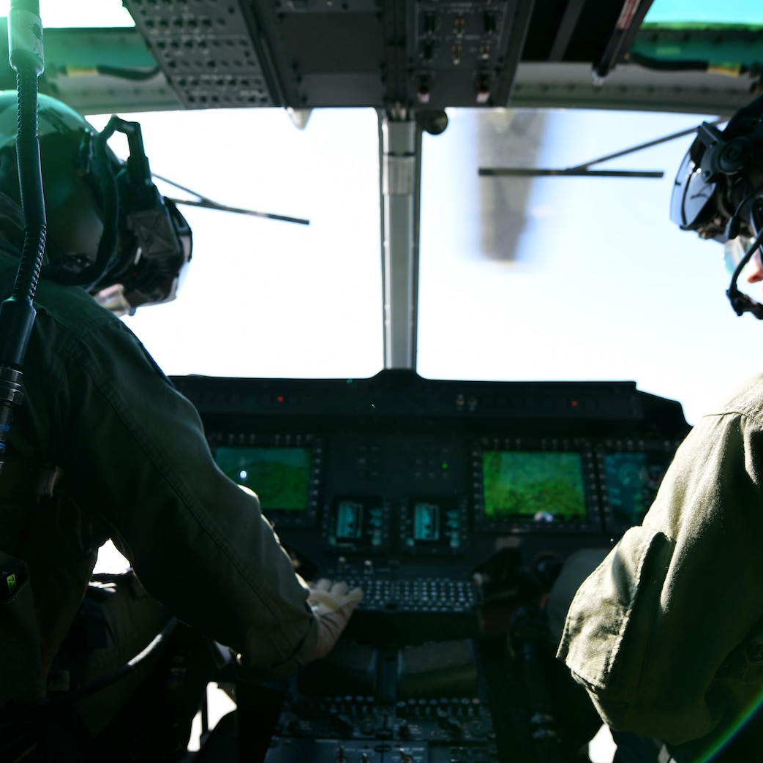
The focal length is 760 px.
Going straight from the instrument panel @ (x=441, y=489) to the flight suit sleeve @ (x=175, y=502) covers 993 mm.
